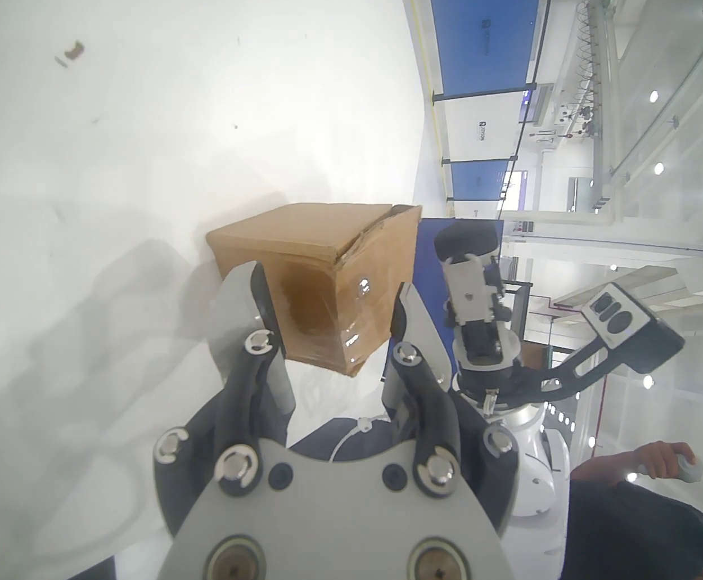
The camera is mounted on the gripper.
Operator: Which of the spot at pixel 143,381 and the spot at pixel 369,117 is the camera farther from?
Robot: The spot at pixel 369,117.
Operator: Could you estimate how far the small cardboard scrap near 76,48 is from the camera?
Robot: 79 mm.
Operator: How much distance separates the camera from the spot at pixel 500,48?
Robot: 2605 mm.
